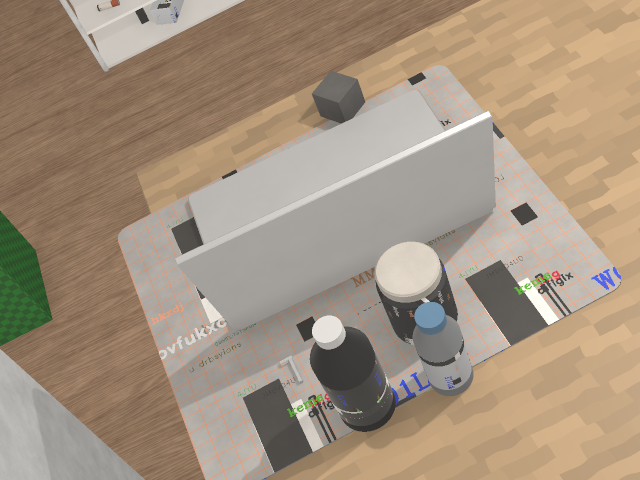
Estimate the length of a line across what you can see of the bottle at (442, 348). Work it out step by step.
Real span: about 4.7 cm
Edges: (419, 357), (463, 340)
Span in the image = sqrt((463 - 419)^2 + (357 - 340)^2) = 47 px
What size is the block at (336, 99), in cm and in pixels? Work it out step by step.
Real span: about 6.9 cm
Edges: (323, 116), (354, 78)
Span in the image = sqrt((354 - 323)^2 + (116 - 78)^2) = 49 px
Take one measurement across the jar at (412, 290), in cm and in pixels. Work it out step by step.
Real span: about 7.2 cm
Edges: (382, 303), (446, 277)
Span in the image = sqrt((446 - 382)^2 + (303 - 277)^2) = 69 px
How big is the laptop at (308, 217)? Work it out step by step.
Real span: about 34.5 cm
Edges: (186, 275), (492, 132)
Span in the image = sqrt((492 - 186)^2 + (275 - 132)^2) = 338 px
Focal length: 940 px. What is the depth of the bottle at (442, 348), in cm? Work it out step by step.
Distance = focal length * real span / span in the image = 940 * 4.7 / 47 = 94.0 cm
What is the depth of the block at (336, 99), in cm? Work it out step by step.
Distance = focal length * real span / span in the image = 940 * 6.9 / 49 = 132.4 cm
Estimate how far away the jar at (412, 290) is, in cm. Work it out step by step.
Distance = focal length * real span / span in the image = 940 * 7.2 / 69 = 98.1 cm
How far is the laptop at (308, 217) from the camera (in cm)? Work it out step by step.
Distance = focal length * real span / span in the image = 940 * 34.5 / 338 = 95.9 cm
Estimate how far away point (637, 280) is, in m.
1.02
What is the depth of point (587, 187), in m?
1.11
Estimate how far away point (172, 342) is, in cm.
114.5
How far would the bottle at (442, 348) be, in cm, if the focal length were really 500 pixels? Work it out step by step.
Distance = focal length * real span / span in the image = 500 * 4.7 / 47 = 50.0 cm
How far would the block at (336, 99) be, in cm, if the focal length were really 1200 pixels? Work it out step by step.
Distance = focal length * real span / span in the image = 1200 * 6.9 / 49 = 169.0 cm
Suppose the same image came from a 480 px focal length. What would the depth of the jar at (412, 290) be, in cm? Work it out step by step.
Distance = focal length * real span / span in the image = 480 * 7.2 / 69 = 50.1 cm
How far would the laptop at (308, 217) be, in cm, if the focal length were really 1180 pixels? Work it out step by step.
Distance = focal length * real span / span in the image = 1180 * 34.5 / 338 = 120.4 cm
